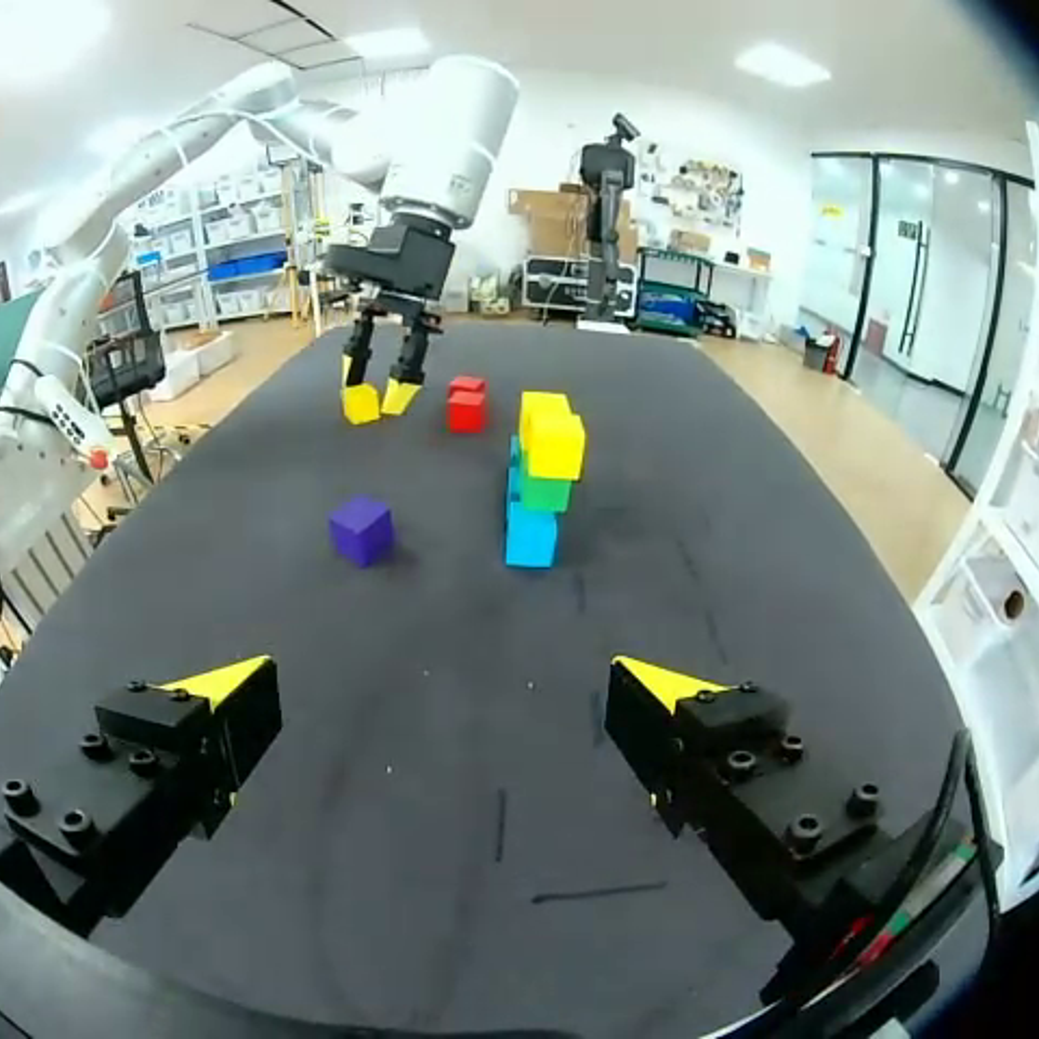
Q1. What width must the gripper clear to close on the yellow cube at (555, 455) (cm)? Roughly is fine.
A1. 4

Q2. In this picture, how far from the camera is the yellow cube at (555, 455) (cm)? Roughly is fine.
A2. 26

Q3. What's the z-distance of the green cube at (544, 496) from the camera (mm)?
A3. 273

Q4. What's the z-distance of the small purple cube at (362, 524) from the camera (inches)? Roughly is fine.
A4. 11

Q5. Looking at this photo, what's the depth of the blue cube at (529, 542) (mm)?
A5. 286

